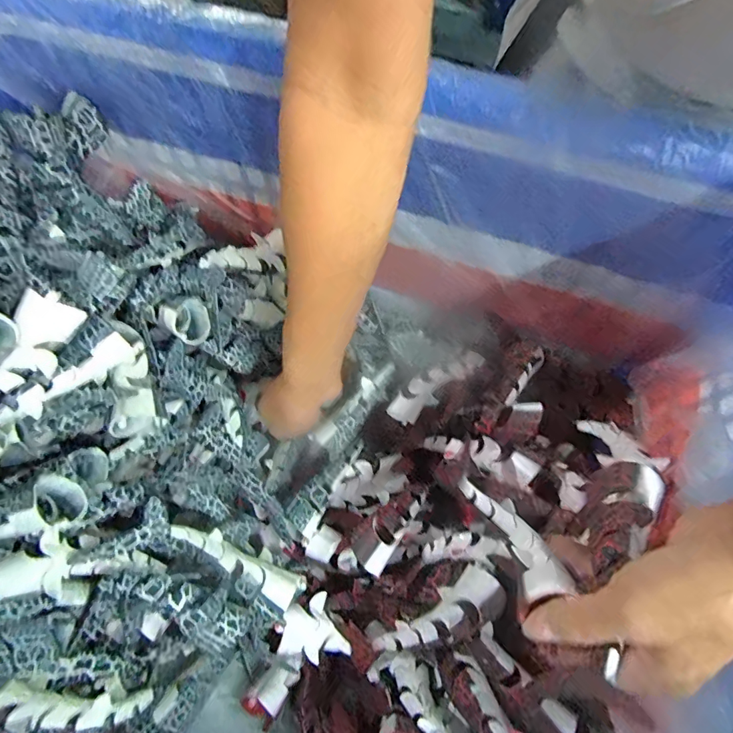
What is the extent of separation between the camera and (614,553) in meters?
0.30

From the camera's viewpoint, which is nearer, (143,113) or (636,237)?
(636,237)

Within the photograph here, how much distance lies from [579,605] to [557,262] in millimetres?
330

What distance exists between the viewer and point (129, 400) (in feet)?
1.33

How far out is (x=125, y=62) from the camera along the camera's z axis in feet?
1.40

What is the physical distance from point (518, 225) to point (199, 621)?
483mm

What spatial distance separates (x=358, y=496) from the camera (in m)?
0.57

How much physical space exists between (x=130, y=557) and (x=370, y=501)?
0.894 ft

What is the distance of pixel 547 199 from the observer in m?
0.41

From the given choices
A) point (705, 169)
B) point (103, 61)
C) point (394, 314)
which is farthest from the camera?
point (394, 314)

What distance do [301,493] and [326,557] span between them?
0.08 meters

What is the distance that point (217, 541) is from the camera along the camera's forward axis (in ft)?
1.48

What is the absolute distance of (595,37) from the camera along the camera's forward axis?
0.41 meters

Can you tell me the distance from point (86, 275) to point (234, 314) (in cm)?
16.5

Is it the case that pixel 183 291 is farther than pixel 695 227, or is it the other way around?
pixel 183 291

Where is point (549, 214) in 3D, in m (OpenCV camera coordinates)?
(0.171, -0.142, 0.420)

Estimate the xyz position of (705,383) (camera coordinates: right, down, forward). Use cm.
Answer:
(34.0, 1.7, 44.9)

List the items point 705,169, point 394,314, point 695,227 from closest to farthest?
point 705,169, point 695,227, point 394,314

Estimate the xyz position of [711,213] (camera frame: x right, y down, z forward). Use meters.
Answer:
(0.278, -0.124, 0.361)

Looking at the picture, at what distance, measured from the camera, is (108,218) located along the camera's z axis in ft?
1.59

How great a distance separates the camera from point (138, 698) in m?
0.40

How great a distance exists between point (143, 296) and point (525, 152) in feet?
1.26

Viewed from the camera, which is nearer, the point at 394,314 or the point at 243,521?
the point at 243,521
